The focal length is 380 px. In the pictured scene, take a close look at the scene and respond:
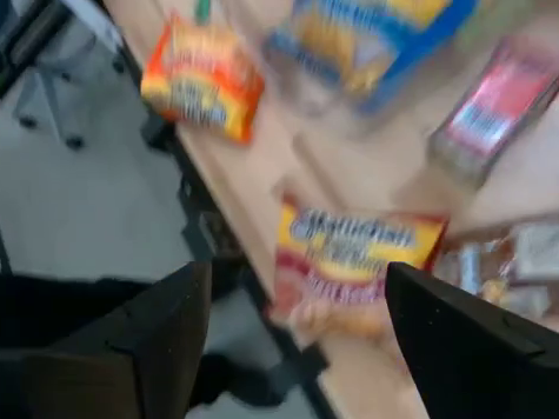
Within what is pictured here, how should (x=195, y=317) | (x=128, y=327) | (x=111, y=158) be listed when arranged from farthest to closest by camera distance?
1. (x=111, y=158)
2. (x=195, y=317)
3. (x=128, y=327)

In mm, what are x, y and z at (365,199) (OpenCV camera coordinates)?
(75, -9, 340)

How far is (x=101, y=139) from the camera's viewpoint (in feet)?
5.450

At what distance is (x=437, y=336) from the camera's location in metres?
0.081

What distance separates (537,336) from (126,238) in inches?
63.60

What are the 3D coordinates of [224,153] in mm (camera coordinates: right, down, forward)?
(-59, -59, 406)

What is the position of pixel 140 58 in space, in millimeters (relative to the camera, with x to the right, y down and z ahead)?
(-174, -189, 472)

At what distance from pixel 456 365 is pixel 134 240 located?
156.5cm

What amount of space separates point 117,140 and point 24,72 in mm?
1097

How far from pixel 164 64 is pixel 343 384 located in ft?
1.178

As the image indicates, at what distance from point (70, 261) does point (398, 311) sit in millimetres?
1829

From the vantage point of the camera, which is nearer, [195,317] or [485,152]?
[195,317]

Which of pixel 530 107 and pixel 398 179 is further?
pixel 398 179

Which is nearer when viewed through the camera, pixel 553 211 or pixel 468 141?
pixel 468 141

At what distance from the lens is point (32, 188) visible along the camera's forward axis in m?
1.820

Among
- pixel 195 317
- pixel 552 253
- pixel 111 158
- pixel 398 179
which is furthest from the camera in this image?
pixel 111 158

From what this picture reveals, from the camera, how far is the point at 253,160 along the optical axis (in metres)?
0.390

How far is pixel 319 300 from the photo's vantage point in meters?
0.300

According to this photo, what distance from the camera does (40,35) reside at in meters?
0.547

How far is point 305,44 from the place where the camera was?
0.316m

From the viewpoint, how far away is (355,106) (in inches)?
13.34

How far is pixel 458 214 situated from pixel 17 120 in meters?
2.166

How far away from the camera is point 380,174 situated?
13.29 inches
